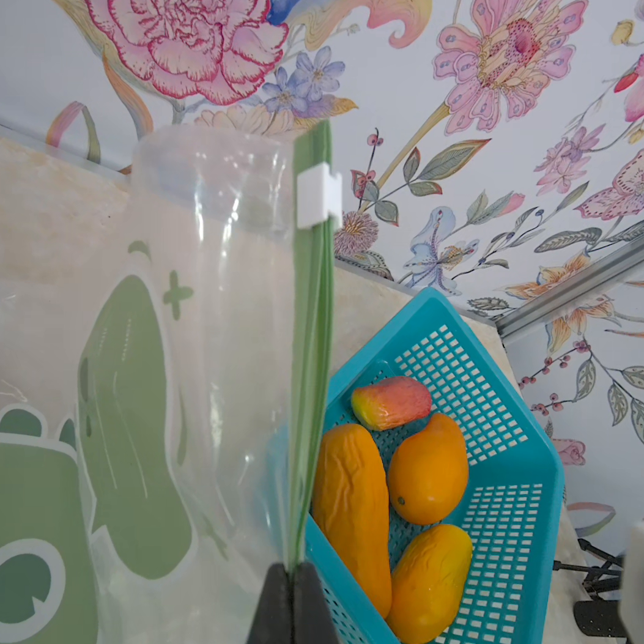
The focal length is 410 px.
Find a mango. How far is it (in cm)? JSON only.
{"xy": [394, 402], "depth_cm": 45.6}
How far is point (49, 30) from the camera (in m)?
0.335
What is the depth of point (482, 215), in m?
0.594
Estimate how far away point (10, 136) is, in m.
0.377
